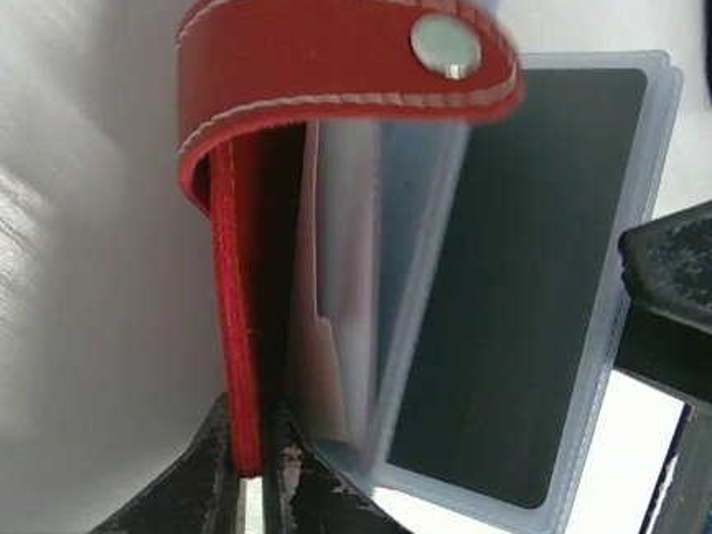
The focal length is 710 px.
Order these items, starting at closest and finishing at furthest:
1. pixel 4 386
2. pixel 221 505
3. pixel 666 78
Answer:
pixel 221 505, pixel 4 386, pixel 666 78

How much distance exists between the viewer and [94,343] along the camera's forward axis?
12.5 cm

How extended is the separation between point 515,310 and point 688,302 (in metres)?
0.030

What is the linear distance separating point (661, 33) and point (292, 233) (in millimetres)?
210

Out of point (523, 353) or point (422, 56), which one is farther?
point (523, 353)

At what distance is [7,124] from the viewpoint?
0.368 feet

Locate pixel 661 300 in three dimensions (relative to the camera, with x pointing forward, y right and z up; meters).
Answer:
(0.109, 0.044, -0.005)

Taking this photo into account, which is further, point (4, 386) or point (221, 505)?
point (4, 386)

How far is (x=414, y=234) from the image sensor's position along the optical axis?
0.126 metres

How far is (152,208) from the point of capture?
132 mm

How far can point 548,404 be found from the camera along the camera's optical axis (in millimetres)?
126

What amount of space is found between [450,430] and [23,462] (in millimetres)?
76

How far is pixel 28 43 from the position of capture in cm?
11.4

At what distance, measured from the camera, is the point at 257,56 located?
9.7cm

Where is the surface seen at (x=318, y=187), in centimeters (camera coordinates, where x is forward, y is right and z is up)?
(12.0, -0.7, 1.3)

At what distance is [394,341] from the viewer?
0.412ft

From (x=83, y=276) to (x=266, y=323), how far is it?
0.111 feet

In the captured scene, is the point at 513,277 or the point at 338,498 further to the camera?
the point at 513,277

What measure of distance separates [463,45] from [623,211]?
1.85 inches

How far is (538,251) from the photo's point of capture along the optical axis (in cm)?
13.2

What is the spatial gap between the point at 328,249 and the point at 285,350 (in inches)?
0.89

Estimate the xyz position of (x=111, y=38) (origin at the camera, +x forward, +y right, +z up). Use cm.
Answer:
(12.5, -4.4, 4.1)

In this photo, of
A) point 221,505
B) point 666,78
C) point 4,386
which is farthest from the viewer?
point 666,78
